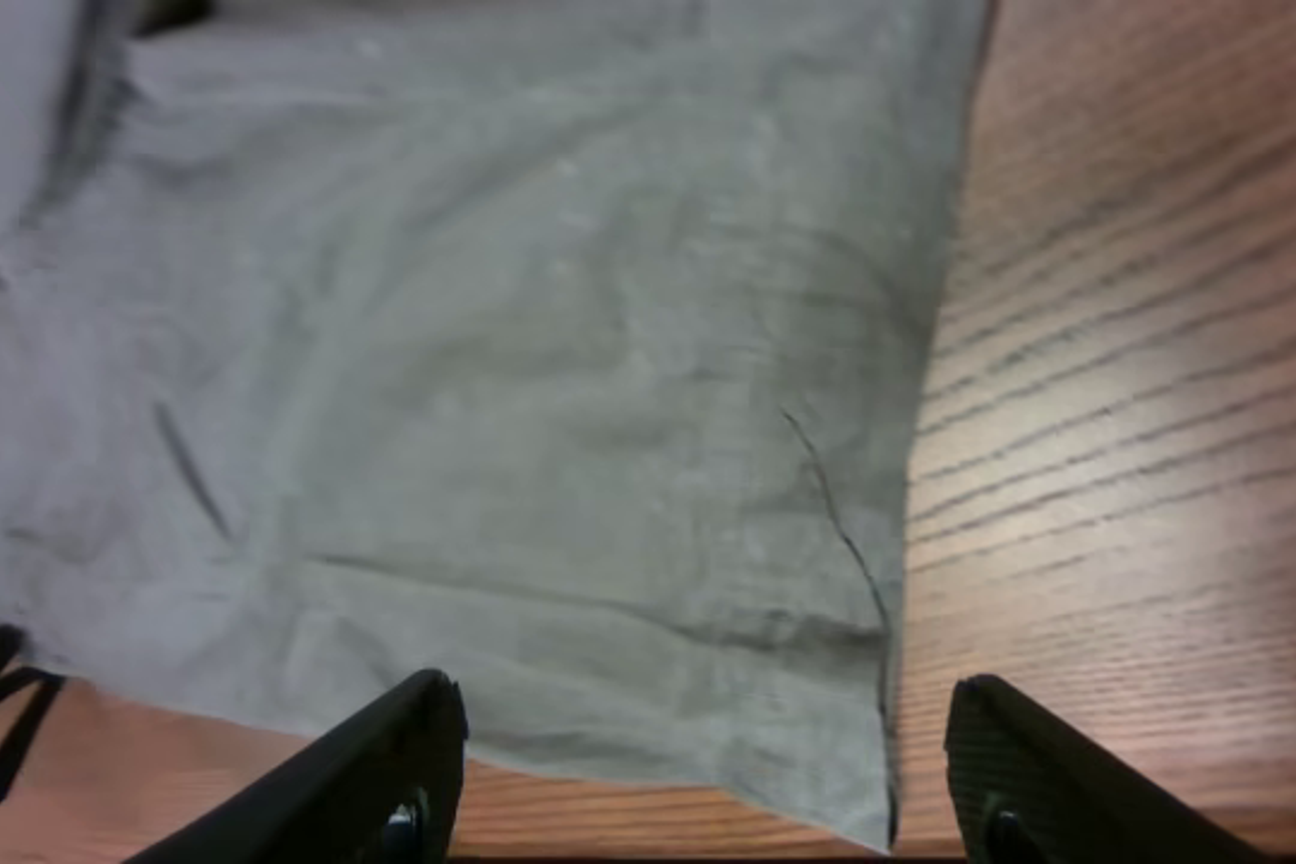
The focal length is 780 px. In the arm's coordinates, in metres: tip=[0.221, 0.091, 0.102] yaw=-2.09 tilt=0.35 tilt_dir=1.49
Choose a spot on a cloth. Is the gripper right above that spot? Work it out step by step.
Cloth: pixel (435, 368)
Spot straight below the gripper: (854, 331)
Offset right in the picture ≈ -0.124 m
Offset up in the picture ≈ -0.033 m
Picture right, in the arm's axes = (cos(yaw), sin(yaw)) = (cos(-2.09), sin(-2.09)) = (-0.496, -0.868)
Picture up, in the arm's axes = (-sin(yaw), cos(yaw)) = (0.868, -0.496)
Move = offset right × picture right + offset up × picture up = -0.124 × (-0.496, -0.868) + (-0.033) × (0.868, -0.496) = (0.033, 0.124) m
New position = tip + move = (0.221, 0.091) + (0.033, 0.124) = (0.254, 0.215) m
Distance to move = √(0.033² + 0.124²) = 0.128 m
Lined up (within 0.02 m)? 0.128 ≥ 0.02, so no
